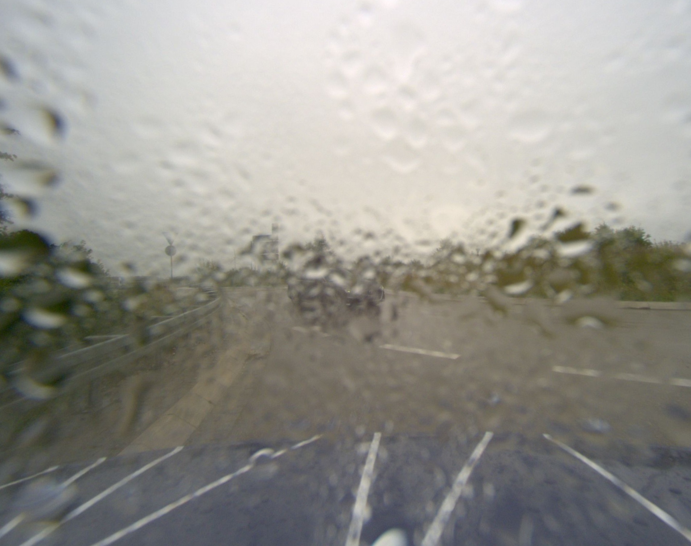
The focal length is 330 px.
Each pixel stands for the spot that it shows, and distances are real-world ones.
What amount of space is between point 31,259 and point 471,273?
55.1 ft

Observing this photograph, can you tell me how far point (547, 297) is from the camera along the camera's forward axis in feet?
34.6

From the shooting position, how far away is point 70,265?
1252cm

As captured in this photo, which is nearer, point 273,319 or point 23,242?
point 23,242

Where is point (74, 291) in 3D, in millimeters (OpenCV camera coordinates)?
(-7419, 494, 10006)

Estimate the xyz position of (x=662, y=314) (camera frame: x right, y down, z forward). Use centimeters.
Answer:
(853, 112, 803)

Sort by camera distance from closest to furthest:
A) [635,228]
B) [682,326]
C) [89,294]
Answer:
[682,326], [89,294], [635,228]

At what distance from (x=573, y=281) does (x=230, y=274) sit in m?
44.1

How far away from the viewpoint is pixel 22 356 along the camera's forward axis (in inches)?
289

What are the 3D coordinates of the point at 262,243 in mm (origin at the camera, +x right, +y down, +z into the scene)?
(-6850, -2546, 28718)

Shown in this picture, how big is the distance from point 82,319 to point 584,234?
74.2 ft

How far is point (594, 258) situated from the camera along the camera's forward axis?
13.9 m

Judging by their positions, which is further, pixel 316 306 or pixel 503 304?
pixel 316 306

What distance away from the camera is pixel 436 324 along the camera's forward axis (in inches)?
333

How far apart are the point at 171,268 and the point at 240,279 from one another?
2700 cm

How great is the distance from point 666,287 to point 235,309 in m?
15.5

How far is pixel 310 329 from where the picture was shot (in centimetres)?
858

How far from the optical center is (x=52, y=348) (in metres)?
7.63

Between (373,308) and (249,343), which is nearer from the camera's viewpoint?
(249,343)

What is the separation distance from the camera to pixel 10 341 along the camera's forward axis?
24.5 feet

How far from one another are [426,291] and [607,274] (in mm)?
7252

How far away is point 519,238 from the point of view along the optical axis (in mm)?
21915

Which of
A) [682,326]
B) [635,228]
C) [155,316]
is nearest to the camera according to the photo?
[682,326]
